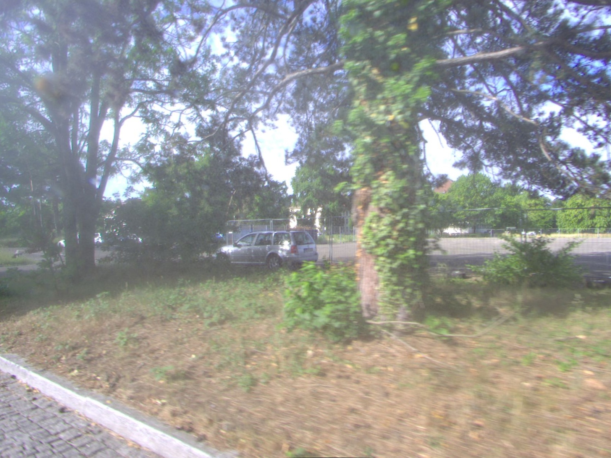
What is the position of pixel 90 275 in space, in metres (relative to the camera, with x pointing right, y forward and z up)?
(-5.84, 10.58, -1.23)

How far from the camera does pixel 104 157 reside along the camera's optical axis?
1243 centimetres

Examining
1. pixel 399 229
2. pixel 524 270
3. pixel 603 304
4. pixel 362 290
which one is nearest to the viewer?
pixel 399 229

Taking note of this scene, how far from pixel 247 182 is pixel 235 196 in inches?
33.5

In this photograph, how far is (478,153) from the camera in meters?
11.8

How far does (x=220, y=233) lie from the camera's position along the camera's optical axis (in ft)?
39.1

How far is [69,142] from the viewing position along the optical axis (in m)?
9.59

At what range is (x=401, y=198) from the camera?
3789mm

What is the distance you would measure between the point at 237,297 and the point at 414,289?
3003 millimetres

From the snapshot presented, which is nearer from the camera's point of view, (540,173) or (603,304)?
(603,304)

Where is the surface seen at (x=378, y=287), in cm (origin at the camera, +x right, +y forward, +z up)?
(77, 391, -59)

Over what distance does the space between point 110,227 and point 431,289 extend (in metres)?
8.53

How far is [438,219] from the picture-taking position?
12.8 ft

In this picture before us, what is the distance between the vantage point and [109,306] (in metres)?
5.96

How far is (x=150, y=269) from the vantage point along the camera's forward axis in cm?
1130

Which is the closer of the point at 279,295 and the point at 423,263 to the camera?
the point at 423,263

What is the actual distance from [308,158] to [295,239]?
2.74 metres

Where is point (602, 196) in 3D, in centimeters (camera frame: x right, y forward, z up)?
(665, 803, 70)

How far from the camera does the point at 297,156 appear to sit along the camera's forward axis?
13.2 m

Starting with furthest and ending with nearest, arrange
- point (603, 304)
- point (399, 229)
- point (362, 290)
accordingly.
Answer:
point (603, 304)
point (362, 290)
point (399, 229)

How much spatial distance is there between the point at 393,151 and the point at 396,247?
0.93 meters

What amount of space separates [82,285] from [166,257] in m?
2.14

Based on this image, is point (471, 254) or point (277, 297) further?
point (471, 254)
